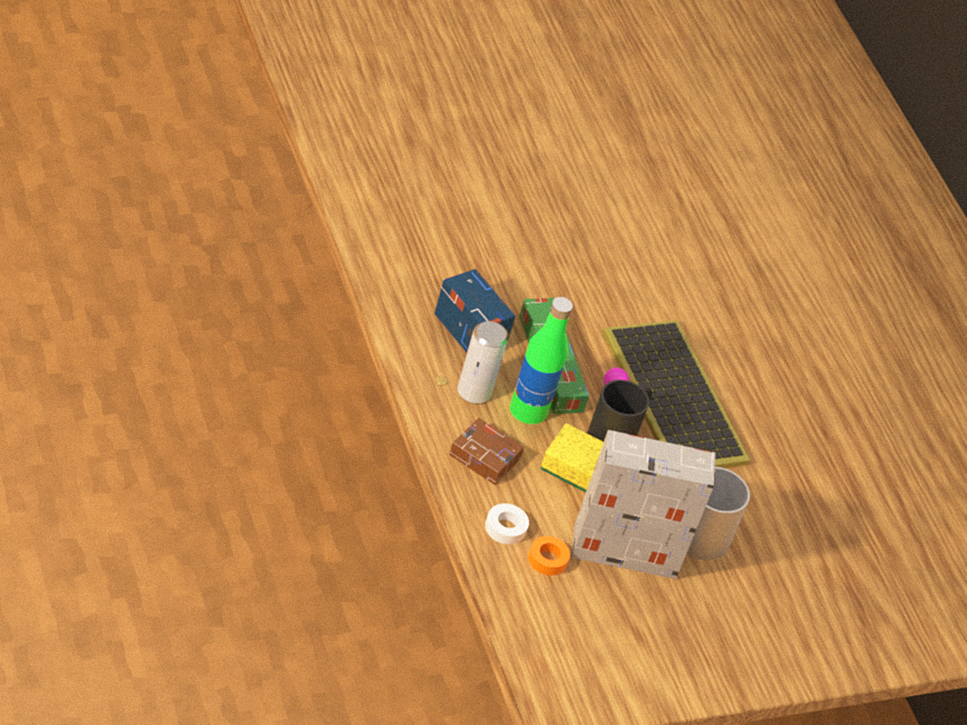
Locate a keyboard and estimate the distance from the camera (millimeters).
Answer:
(676, 390), 4069 millimeters

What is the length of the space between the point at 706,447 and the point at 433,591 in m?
0.98

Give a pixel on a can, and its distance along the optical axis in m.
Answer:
[483, 362], 3.911 m

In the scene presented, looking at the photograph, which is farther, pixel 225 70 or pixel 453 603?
pixel 225 70

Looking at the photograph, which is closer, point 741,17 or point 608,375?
point 608,375

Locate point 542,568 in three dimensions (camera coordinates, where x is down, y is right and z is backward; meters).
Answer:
(0.297, 0.085, -3.767)

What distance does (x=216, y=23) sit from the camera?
19.097 ft

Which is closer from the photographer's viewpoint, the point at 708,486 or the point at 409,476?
the point at 708,486

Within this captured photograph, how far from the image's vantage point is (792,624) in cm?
380.6

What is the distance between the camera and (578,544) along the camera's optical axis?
3.79m

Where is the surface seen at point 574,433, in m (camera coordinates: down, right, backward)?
(0.107, 0.137, -3.924)

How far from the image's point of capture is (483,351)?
3897 millimetres

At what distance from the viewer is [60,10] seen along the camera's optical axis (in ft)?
18.84

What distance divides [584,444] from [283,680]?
38.25 inches

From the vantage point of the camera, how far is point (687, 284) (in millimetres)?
4264

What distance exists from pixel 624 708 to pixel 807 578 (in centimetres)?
40.3

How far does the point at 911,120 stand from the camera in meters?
4.67

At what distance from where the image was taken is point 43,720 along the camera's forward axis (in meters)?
4.46

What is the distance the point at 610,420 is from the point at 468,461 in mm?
223
